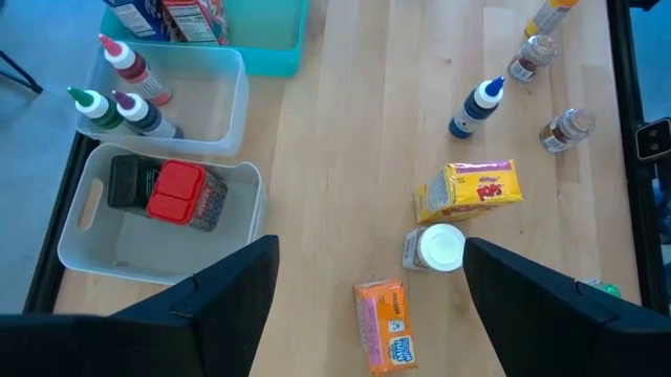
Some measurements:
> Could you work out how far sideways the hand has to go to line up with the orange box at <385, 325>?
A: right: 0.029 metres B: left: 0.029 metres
A
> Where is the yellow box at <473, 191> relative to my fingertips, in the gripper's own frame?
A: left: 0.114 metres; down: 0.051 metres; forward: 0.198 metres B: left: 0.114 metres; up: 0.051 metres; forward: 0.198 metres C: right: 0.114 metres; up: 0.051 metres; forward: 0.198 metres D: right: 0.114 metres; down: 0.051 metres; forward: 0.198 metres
D
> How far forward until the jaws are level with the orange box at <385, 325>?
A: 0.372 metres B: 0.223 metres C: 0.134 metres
C
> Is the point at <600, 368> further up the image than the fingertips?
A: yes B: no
B
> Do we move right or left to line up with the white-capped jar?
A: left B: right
B
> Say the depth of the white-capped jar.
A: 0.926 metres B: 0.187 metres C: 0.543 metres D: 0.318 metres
D
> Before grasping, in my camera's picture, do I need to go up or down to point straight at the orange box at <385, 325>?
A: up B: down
B
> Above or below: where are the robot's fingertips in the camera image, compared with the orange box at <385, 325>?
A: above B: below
A
